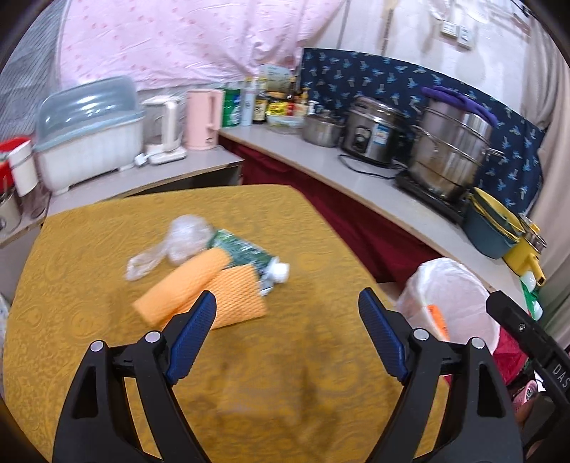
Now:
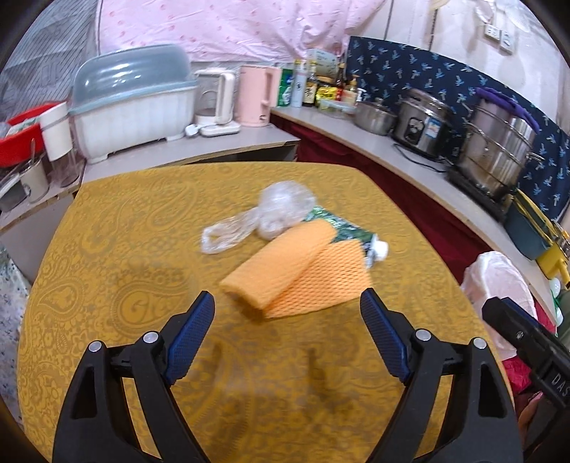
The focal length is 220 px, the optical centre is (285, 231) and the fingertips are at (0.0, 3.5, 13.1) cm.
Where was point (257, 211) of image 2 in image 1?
[166, 242]
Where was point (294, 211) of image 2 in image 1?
[192, 241]
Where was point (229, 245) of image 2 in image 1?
[145, 273]
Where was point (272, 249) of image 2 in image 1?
[172, 277]
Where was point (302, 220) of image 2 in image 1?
[204, 248]
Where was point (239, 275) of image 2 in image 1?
[145, 300]
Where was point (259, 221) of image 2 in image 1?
[168, 251]
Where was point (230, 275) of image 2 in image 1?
[137, 299]
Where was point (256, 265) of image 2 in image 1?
[157, 291]
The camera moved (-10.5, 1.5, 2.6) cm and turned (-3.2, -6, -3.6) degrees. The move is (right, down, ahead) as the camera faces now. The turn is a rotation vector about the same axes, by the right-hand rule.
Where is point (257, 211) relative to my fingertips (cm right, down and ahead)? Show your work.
In image 1: (166, 242)
Lens distortion: too large to triangulate
Depth ≈ 27.2 cm
Right of the camera = (x - centre x) · depth / focal length = (257 - 285) · 27.2 / 220 = -3.5 cm
Down from the camera = (y - centre y) · depth / focal length = (211 - 231) · 27.2 / 220 = -2.5 cm
Offset = (right, down, depth) - fingertips = (-3.5, -2.5, 27.2) - (0.0, 3.5, 13.1) = (-3.5, -6.0, 14.1) cm
If I closed now, would that point be between the fingertips? no
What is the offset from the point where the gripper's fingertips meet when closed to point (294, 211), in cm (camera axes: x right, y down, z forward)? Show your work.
In image 1: (192, 241)
Lens distortion: too large to triangulate
Depth ≈ 24.8 cm
Right of the camera = (x - centre x) · depth / focal length = (294 - 285) · 24.8 / 220 = 1.0 cm
Down from the camera = (y - centre y) · depth / focal length = (211 - 231) · 24.8 / 220 = -2.3 cm
Offset = (right, down, depth) - fingertips = (1.0, -2.3, 24.8) - (0.0, 3.5, 13.1) = (1.0, -5.8, 11.7) cm
If I closed now, would that point be between the fingertips? no
